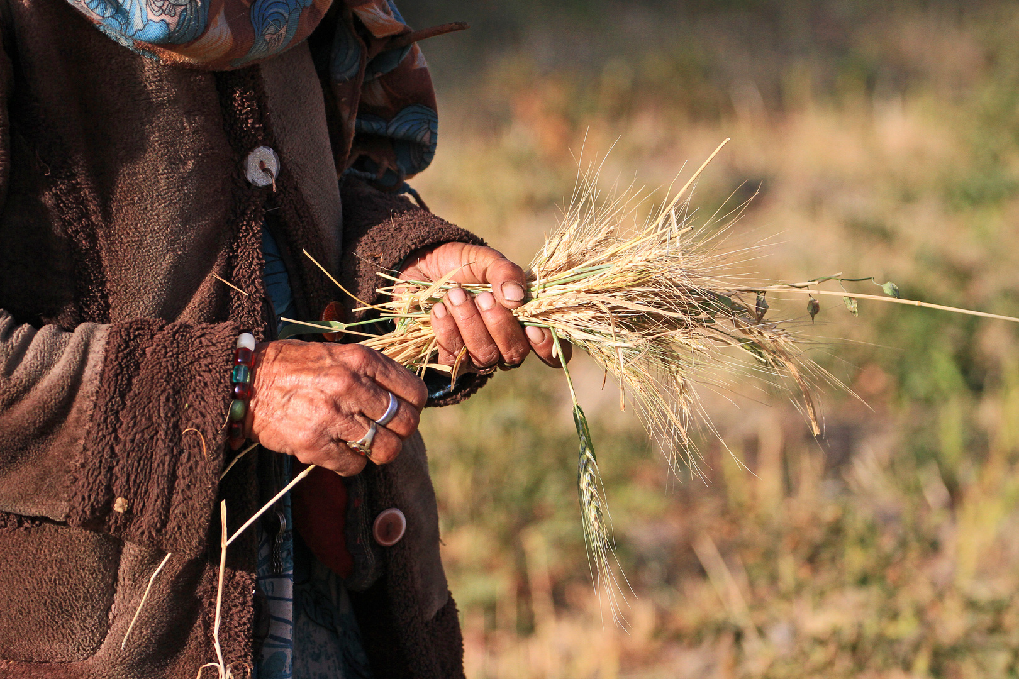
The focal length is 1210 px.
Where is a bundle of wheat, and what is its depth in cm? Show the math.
Pixel: (622, 323)
Edge pixels: (295, 323), (818, 368)
Span in pixels = √((818 - 295)² + (368 - 323)²) = 525 px
True span ≈ 37.6 cm
Distance from the camera = focal length × true span / span in pixels = 1210 × 37.6 / 525 = 86.7 cm
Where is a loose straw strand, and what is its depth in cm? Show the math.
Pixel: (144, 598)
Edge pixels: (120, 649), (167, 552)
Span in pixels = √((167 - 120)² + (649 - 552)²) = 108 px
True span ≈ 6.6 cm
Distance from the camera = focal length × true span / span in pixels = 1210 × 6.6 / 108 = 73.9 cm
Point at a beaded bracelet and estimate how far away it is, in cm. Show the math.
Pixel: (241, 389)
Edge pixels: (233, 449), (246, 332)
Span in pixels = √((246 - 233)² + (449 - 332)²) = 118 px
True span ≈ 6.9 cm
Distance from the camera = focal length × true span / span in pixels = 1210 × 6.9 / 118 = 70.8 cm
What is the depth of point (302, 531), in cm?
83.3
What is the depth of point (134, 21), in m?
0.689
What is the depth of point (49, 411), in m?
0.678
